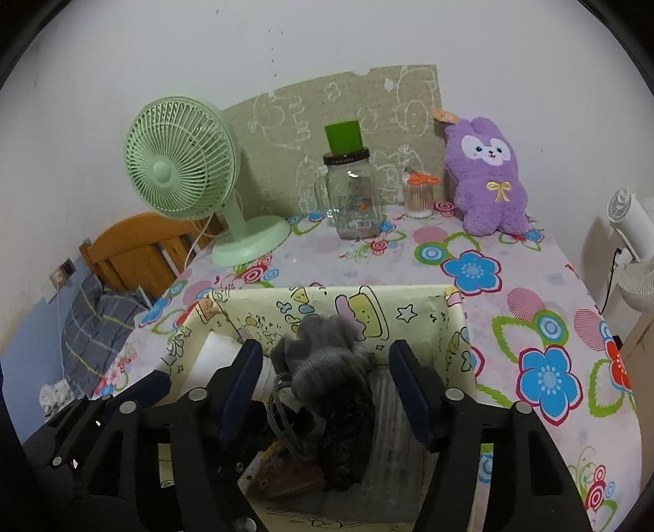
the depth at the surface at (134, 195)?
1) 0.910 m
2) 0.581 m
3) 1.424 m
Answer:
2)
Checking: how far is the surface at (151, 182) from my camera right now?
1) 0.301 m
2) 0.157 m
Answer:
1)
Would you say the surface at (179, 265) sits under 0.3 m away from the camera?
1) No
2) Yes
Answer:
1)
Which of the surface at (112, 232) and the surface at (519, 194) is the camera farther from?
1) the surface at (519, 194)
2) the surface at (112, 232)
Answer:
2)
